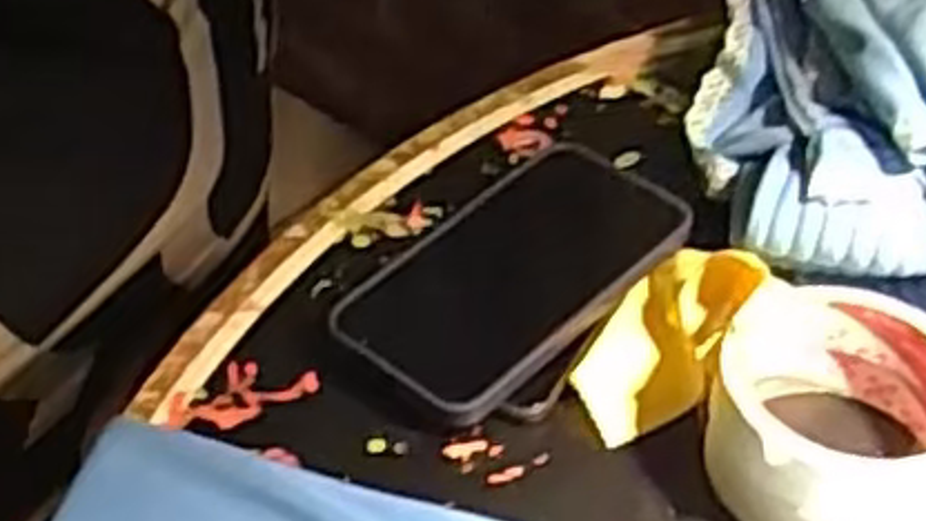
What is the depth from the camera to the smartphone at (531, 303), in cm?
55.3
